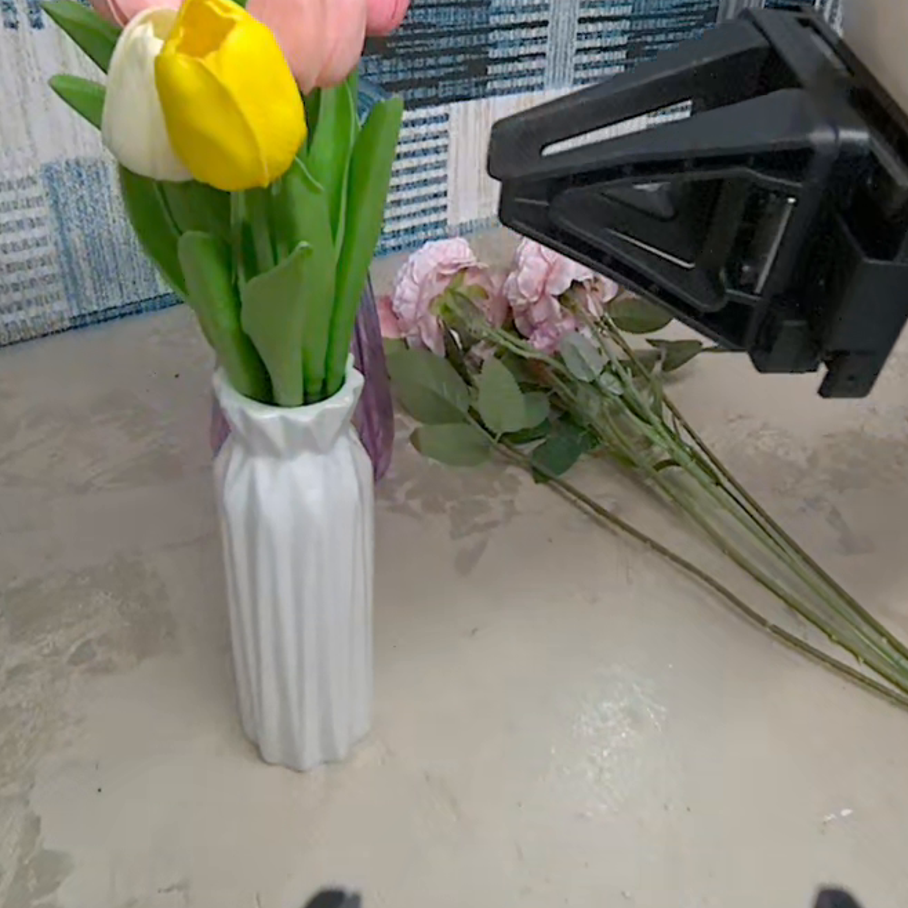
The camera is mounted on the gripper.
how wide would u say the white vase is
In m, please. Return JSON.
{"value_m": 0.054}
